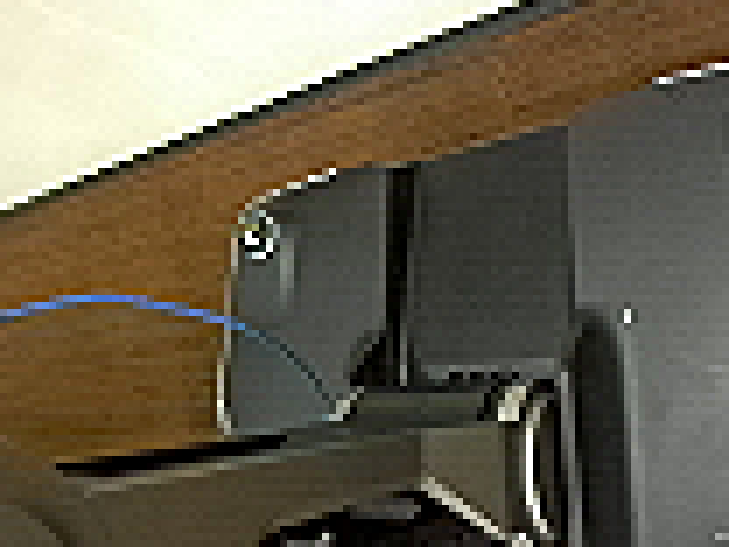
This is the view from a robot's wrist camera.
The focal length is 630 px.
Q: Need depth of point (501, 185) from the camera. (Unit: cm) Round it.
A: 61 cm
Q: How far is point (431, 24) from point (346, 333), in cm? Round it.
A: 49 cm
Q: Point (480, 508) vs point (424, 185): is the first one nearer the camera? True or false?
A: true
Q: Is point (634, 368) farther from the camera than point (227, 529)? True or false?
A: true
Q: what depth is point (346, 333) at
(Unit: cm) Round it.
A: 64 cm
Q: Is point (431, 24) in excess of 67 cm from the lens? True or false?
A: true
